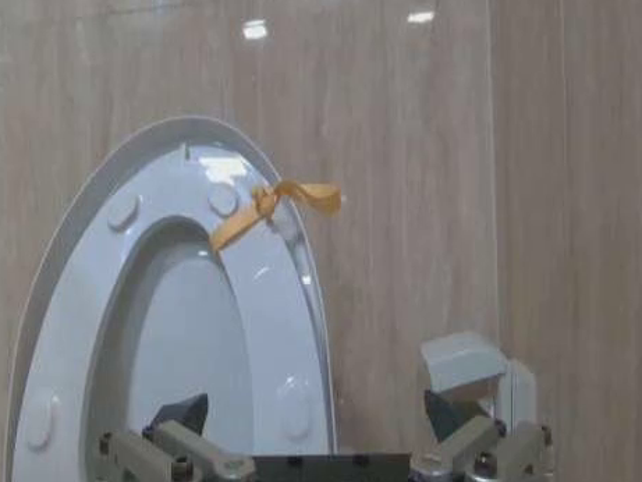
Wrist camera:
- Tell me the distance between the camera and point (425, 151).
(a) 154.0cm
(b) 80.7cm
- b
- I want to know how far point (584, 470) is from point (528, 376).
(a) 12.4cm
(b) 7.3cm
- a
- Judging from the image, how far is point (425, 151) from point (57, 477)?
(a) 66.6cm
(b) 127.5cm
- a
- Now find how far point (589, 95) is from point (282, 399).
(a) 41.2cm
(b) 79.8cm
- a
